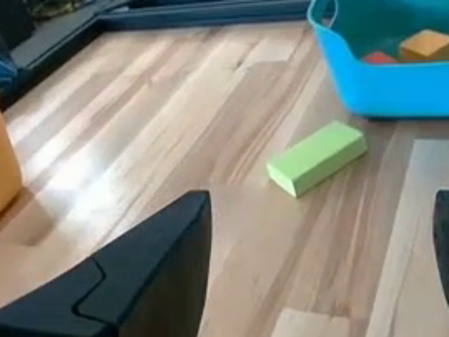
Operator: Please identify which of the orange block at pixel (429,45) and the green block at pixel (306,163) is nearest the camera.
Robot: The green block.
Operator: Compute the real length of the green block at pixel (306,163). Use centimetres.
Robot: Roughly 6.3 cm.
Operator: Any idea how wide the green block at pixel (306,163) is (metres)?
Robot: Roughly 0.028 m.
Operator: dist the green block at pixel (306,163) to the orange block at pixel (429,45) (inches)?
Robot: Roughly 5.4 in.
